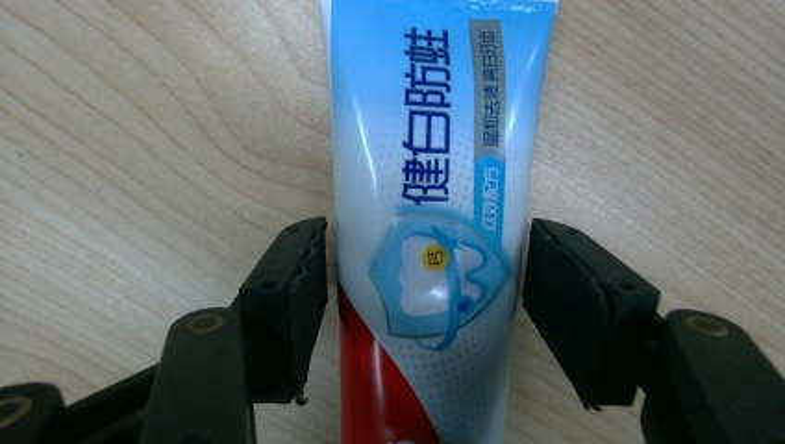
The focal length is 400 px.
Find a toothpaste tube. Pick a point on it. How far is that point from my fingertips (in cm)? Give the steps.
Where the fingertips would meet: pixel (423, 245), depth ≈ 11.2 cm
Toothpaste tube: pixel (436, 202), depth ≈ 8.8 cm
Forward = object depth − fingertip depth = 8.8 − 11.2 = -2.4 cm
Right of the fingertips ≈ 0.1 cm
Down from the fingertips ≈ -1.1 cm
Distance = √(forward² + right² + down²) = √((-2.4)² + 0.1² + (-1.1)²) = 2.6 cm
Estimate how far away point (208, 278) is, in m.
0.11
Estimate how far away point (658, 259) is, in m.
0.11
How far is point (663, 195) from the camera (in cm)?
11.0
